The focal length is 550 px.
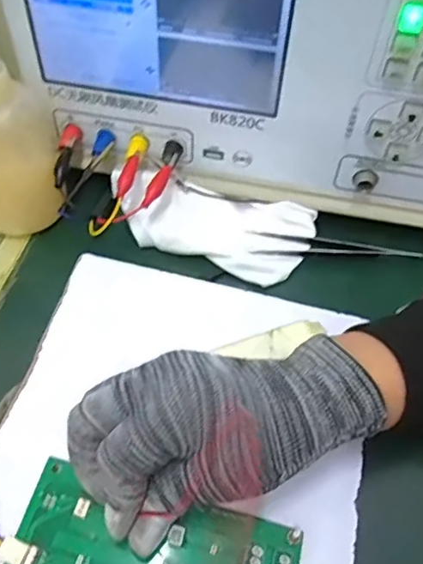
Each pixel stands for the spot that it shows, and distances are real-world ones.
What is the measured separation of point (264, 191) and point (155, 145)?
8.5cm

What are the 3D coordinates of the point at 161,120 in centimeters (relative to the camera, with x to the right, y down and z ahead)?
(-3.4, -11.0, 38.0)

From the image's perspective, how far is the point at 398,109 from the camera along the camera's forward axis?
1.103 feet

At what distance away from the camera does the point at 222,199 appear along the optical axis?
1.322 feet

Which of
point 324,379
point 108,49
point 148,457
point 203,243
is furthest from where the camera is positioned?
point 203,243

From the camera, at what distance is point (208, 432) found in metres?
0.234

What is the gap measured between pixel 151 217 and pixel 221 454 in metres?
0.198

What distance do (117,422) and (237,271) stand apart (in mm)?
161

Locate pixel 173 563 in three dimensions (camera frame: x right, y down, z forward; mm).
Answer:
(-18, 134, 261)

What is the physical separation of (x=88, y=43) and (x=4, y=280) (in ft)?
0.539

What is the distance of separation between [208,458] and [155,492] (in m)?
0.038

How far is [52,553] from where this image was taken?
260mm

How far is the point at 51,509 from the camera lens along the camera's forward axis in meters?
0.272

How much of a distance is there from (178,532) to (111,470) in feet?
0.182

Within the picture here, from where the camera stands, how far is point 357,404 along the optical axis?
259 mm

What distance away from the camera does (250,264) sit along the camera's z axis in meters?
0.378

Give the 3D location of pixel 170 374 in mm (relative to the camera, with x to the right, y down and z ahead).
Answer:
(-18, 40, 238)

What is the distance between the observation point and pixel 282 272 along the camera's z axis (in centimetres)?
38.1

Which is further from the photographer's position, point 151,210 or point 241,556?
point 151,210

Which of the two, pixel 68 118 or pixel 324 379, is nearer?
pixel 324 379

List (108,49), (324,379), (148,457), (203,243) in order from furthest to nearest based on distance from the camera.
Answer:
(203,243), (108,49), (324,379), (148,457)

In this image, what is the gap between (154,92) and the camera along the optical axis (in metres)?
0.364

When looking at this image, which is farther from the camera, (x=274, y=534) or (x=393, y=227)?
(x=393, y=227)
